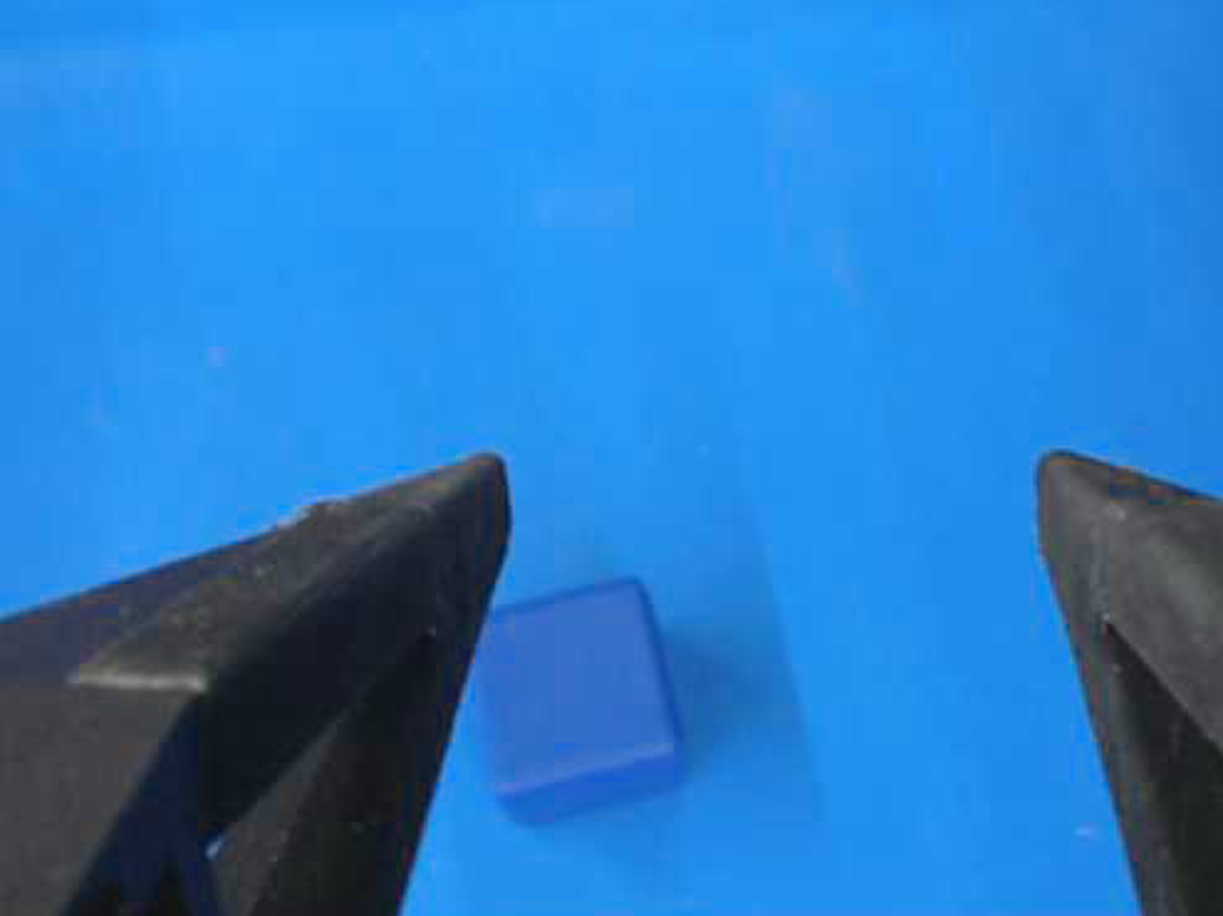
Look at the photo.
**Question:** Determine the physical width of the block @ (583, 699).
**Answer:** 0.039 m

**Question:** Say the depth of the block @ (583, 699).
**Answer:** 0.333 m

